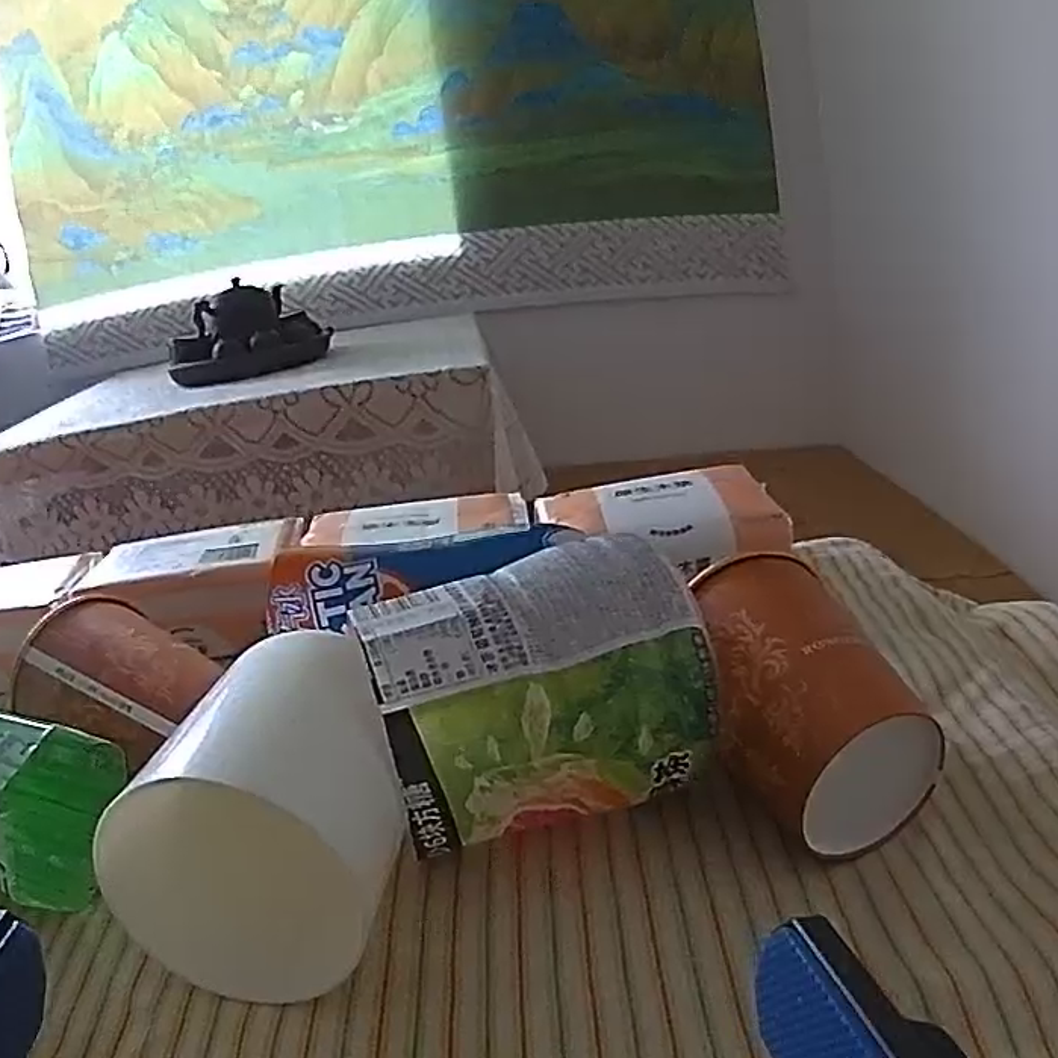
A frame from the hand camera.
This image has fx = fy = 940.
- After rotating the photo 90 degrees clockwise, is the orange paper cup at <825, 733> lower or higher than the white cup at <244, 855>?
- Lower.
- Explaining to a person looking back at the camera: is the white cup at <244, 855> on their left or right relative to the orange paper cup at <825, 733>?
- Right.
